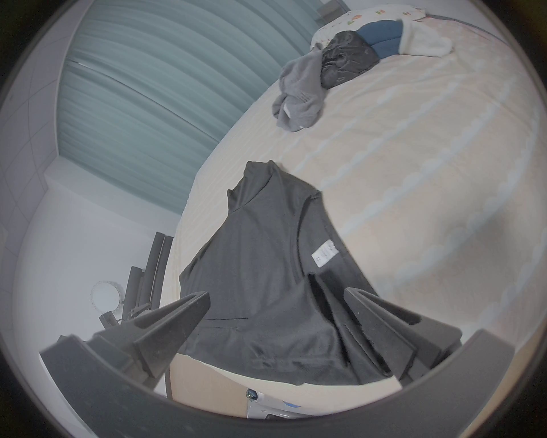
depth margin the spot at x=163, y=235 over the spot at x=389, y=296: 1.973 meters
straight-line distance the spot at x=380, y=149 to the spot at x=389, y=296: 0.179 meters
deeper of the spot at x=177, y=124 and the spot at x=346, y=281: the spot at x=177, y=124
